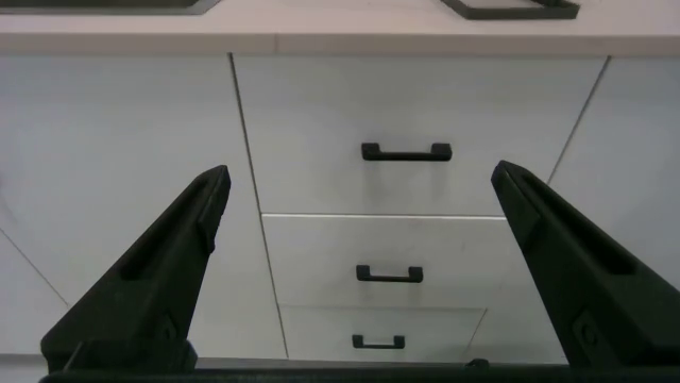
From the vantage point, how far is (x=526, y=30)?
30.5cm

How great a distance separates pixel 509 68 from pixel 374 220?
22.9 centimetres

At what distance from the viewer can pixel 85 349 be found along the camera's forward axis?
6.1 cm

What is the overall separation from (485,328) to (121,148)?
64.0 centimetres

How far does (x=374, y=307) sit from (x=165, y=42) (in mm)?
482

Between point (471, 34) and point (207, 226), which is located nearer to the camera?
point (207, 226)

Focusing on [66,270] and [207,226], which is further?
[66,270]

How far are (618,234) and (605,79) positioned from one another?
256 millimetres

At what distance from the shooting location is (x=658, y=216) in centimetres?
45.5

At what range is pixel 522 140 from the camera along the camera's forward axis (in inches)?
14.89

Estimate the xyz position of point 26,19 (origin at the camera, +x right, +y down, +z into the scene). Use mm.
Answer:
(-277, -156, 306)

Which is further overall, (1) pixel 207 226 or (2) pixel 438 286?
(2) pixel 438 286

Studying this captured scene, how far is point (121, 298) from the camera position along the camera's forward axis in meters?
0.073

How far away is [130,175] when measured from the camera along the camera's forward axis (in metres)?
0.405

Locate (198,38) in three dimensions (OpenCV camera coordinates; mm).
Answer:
(-122, -136, 299)

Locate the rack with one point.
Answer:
[521, 14]

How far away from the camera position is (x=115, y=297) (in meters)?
0.073

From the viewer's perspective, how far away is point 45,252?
49.6 centimetres
